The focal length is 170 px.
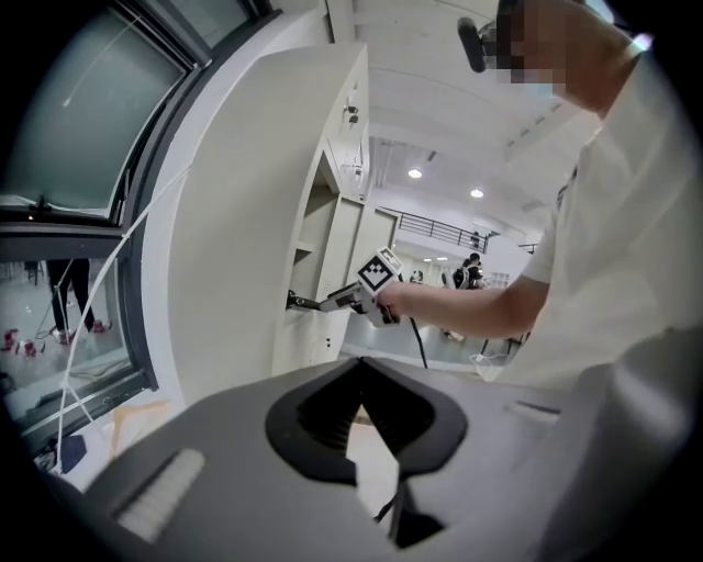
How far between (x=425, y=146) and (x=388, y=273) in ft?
7.058

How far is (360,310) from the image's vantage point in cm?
37.5

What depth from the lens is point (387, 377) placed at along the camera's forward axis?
0.266ft

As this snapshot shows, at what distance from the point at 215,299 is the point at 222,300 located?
0.076 feet

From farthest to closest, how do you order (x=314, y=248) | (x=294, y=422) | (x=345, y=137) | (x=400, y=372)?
(x=314, y=248) → (x=345, y=137) → (x=400, y=372) → (x=294, y=422)

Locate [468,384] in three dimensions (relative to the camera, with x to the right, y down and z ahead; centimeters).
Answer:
(5.6, 5.1, 6.3)

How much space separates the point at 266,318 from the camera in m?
0.319

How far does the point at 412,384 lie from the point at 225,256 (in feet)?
1.358

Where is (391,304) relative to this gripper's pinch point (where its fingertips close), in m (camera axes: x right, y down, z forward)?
(0.073, -0.002, 0.228)

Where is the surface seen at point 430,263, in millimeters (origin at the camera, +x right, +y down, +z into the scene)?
(2821, -582, 5733)

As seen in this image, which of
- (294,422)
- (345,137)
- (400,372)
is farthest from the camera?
(345,137)

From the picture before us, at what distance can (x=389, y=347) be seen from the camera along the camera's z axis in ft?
6.390

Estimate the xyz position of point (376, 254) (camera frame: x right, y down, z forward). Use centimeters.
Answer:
(4.4, -4.9, 30.9)

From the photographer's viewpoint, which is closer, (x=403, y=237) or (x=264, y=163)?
(x=264, y=163)

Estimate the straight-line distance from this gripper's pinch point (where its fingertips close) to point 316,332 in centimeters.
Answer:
63.2

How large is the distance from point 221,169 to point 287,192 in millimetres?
228

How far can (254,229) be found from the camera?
307 mm

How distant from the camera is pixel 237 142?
0.978ft

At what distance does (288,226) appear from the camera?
301 mm

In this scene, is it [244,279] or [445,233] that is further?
[445,233]

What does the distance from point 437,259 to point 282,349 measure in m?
6.360

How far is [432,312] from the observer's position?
0.306 meters

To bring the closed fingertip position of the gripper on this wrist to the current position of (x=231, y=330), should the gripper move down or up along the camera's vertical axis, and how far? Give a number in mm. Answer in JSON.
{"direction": "down", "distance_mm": 67}

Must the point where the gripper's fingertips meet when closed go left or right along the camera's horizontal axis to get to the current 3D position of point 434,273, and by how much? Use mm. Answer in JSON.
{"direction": "right", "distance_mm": 2978}

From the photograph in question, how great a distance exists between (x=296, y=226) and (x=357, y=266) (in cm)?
34.1

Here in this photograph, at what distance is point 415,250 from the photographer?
5.785 meters

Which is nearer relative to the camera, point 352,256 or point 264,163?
point 264,163
